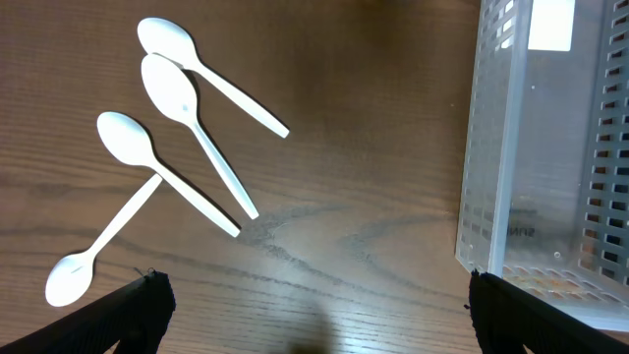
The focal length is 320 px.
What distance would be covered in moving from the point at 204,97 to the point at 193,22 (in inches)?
2.69

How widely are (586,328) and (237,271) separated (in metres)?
0.27

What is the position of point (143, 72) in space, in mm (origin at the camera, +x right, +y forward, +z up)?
(-153, 280, 93)

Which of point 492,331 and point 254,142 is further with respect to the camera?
point 254,142

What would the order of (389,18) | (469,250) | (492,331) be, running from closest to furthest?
(492,331) → (469,250) → (389,18)

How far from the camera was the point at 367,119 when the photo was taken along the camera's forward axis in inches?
11.19

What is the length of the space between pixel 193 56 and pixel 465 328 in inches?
13.78

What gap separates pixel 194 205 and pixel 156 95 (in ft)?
0.34

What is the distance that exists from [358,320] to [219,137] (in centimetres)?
21.1

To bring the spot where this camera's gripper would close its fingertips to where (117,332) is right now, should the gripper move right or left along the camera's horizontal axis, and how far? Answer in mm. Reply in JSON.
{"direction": "left", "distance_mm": 45}

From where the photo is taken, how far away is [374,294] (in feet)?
0.96

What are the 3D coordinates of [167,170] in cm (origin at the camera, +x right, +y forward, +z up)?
(-13.7, 29.1, 0.6)

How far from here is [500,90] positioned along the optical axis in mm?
215

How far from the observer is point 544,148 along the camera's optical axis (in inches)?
10.95

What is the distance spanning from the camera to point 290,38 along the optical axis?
0.28m

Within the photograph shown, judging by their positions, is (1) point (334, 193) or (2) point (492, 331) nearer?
(2) point (492, 331)

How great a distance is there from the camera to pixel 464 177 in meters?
0.28

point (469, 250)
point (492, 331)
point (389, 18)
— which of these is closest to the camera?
point (492, 331)

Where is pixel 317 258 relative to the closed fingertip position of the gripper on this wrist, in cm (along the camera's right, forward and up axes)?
(0.2, 19.8, -4.0)

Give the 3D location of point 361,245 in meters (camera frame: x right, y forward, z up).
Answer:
(0.040, 0.291, -0.061)

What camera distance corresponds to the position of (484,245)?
22.2 cm

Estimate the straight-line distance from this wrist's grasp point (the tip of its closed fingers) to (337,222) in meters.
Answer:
0.20

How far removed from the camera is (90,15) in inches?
11.30

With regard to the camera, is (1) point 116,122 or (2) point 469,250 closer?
(2) point 469,250

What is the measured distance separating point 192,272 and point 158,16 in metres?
0.24

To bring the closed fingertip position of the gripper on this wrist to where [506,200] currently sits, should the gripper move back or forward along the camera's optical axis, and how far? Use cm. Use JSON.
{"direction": "forward", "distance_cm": 10.4}

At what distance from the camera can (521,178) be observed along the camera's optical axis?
281 millimetres
